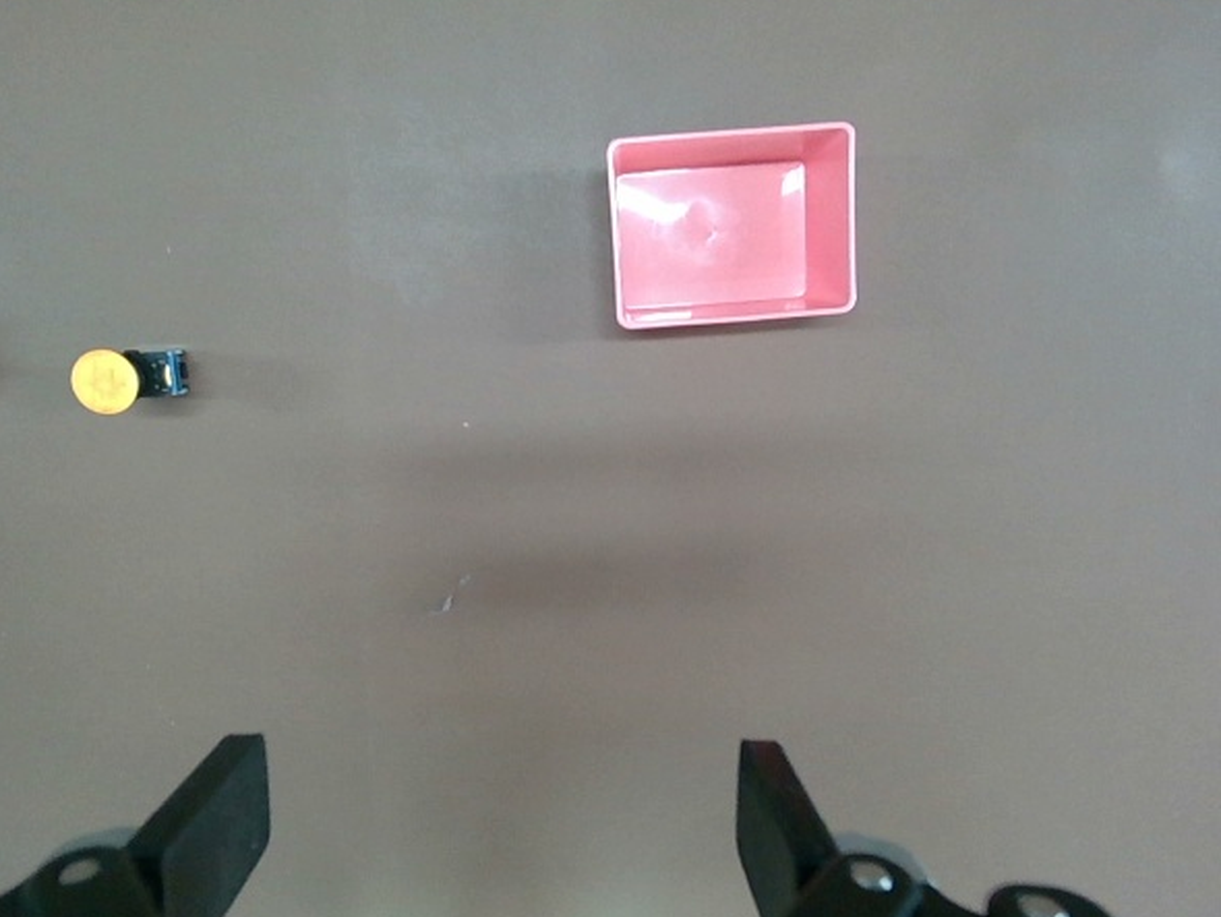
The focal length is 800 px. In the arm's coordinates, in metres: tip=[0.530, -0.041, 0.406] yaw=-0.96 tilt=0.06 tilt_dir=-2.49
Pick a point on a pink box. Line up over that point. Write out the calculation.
Pink box: pixel (837, 218)
Going straight down, the gripper lands at: (541, 450)
Gap right in the picture ≈ 0.184 m
Gap up in the picture ≈ 0.149 m
Picture right, in the arm's axes = (cos(yaw), sin(yaw)) = (cos(-0.96), sin(-0.96)) = (0.574, -0.819)
Picture up, in the arm's axes = (-sin(yaw), cos(yaw)) = (0.819, 0.574)
Move = gap right * picture right + gap up * picture up = 0.184 * (0.574, -0.819) + 0.149 * (0.819, 0.574) = (0.228, -0.065) m
Goal = tip + move = (0.530, -0.041) + (0.228, -0.065) = (0.758, -0.106) m
Distance to move = sqrt(0.228^2 + (-0.065)^2) = 0.237 m
Lined up before moving (within 0.02 m)? 0.237 >= 0.02, so no
